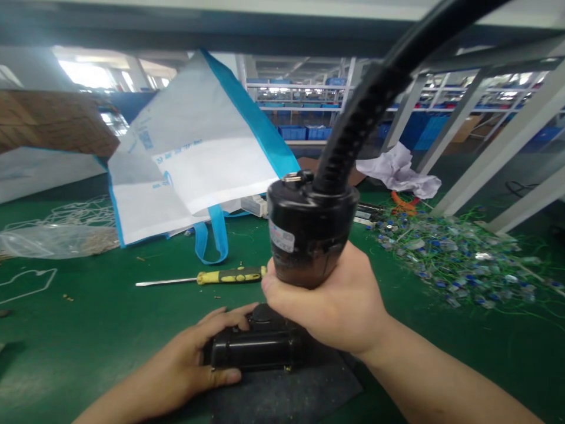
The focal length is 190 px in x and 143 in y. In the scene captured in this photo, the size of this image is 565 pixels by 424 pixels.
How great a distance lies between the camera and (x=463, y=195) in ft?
1.271

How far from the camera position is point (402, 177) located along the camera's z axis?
0.664 metres

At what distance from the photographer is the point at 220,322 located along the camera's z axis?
0.199m

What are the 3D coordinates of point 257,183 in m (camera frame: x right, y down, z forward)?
(-0.051, -0.079, 0.390)

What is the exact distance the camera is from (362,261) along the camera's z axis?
0.116 m

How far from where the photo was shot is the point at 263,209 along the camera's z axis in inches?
18.69

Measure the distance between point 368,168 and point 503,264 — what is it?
449 mm

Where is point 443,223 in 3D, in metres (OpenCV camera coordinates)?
(0.346, 0.032, 0.390)

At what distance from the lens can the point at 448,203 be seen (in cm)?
41.1

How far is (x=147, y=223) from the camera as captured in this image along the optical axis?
0.433 m

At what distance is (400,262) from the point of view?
365 mm

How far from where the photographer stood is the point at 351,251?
11.7 centimetres

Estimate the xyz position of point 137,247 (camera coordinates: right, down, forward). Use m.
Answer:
(-0.307, 0.099, 0.404)
